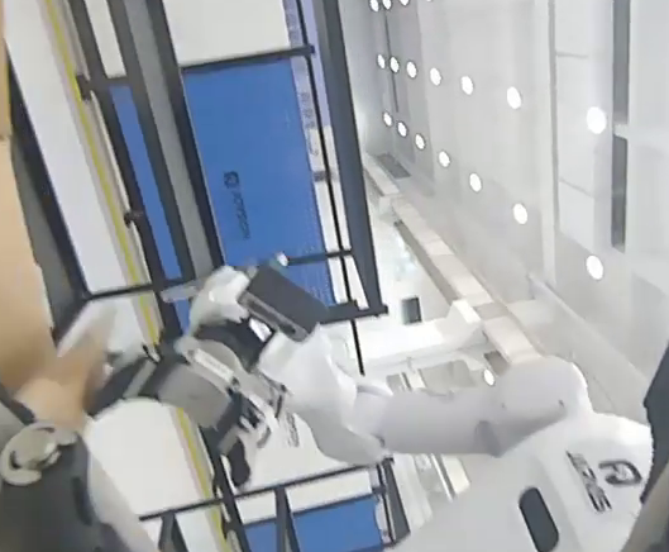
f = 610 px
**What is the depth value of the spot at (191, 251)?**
The spot at (191, 251) sits about 1.155 metres away.

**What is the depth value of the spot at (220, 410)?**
The spot at (220, 410) sits about 0.493 metres away.

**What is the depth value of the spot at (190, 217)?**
The spot at (190, 217) sits about 1.215 metres away.

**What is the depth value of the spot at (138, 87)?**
The spot at (138, 87) sits about 1.027 metres away.

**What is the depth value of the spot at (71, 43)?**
The spot at (71, 43) sits about 2.995 metres away.

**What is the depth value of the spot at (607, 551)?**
The spot at (607, 551) sits about 0.426 metres away.

